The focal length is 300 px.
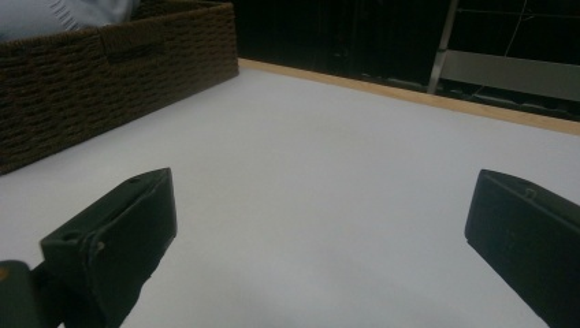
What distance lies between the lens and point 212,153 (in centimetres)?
33.6

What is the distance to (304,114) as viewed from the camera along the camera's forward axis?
0.41 metres

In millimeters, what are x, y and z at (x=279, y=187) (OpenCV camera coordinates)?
(-9, 23, 285)

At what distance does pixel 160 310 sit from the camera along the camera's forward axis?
0.19 meters

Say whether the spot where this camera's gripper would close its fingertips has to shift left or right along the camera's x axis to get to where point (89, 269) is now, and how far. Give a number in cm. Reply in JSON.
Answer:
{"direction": "left", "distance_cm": 4.5}

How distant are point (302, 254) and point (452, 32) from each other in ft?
5.86

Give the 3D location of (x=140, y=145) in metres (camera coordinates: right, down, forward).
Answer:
(-0.178, -0.022, 0.354)

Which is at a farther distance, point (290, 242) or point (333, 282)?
point (290, 242)

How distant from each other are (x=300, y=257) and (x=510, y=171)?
0.24 m

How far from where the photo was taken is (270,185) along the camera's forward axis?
289 mm

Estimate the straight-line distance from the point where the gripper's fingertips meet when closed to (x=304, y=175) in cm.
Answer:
18.8

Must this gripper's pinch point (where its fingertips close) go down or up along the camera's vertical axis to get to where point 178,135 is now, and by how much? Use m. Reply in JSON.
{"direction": "up", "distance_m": 0.041}

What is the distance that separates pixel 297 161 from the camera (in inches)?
12.58

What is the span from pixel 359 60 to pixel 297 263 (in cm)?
204.8

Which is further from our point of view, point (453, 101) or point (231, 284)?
point (453, 101)

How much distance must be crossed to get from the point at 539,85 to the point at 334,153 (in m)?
1.60

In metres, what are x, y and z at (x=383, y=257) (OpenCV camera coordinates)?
(0.069, 0.069, 0.218)

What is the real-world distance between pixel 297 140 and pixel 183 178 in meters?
0.14

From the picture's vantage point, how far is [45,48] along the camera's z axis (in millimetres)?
304

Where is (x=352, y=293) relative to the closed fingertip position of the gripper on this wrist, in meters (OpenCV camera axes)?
(0.033, 0.079, 0.083)

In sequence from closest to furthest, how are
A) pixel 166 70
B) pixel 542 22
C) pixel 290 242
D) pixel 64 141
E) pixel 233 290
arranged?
1. pixel 233 290
2. pixel 290 242
3. pixel 64 141
4. pixel 166 70
5. pixel 542 22

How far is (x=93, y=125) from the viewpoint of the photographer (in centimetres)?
36.4

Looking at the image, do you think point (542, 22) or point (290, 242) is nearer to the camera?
point (290, 242)

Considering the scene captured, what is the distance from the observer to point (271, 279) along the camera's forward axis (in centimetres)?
20.5

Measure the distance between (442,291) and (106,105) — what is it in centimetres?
40.5

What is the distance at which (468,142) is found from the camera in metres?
0.34

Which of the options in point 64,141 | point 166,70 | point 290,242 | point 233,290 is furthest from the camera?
point 166,70
